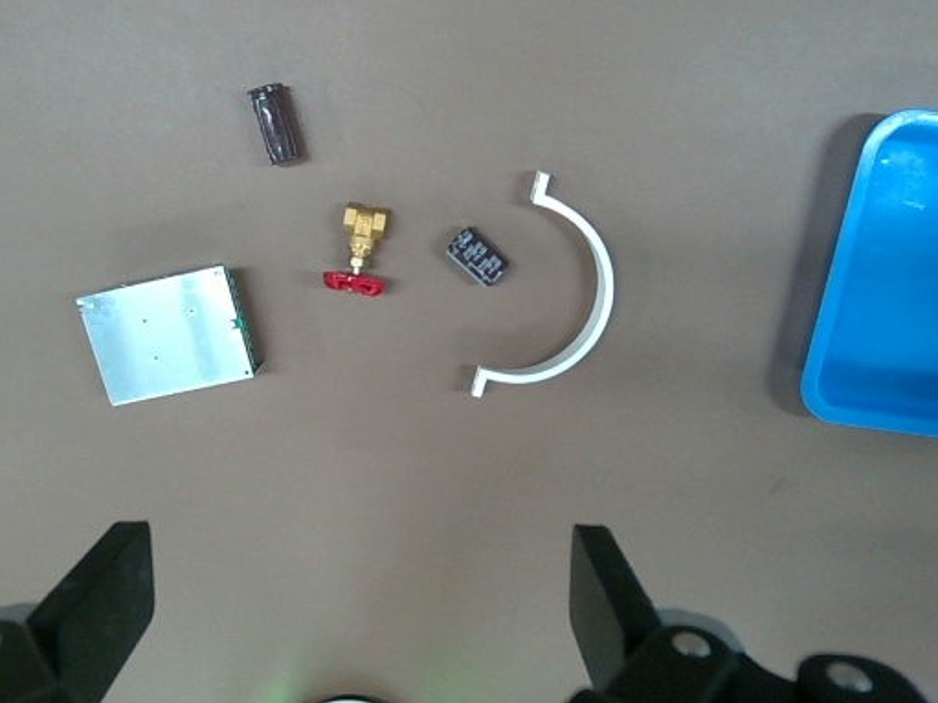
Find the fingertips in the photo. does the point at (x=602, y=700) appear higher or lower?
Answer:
lower
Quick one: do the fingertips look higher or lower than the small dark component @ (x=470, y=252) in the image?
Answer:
lower
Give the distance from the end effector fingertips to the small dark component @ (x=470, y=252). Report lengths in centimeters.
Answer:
44.0cm
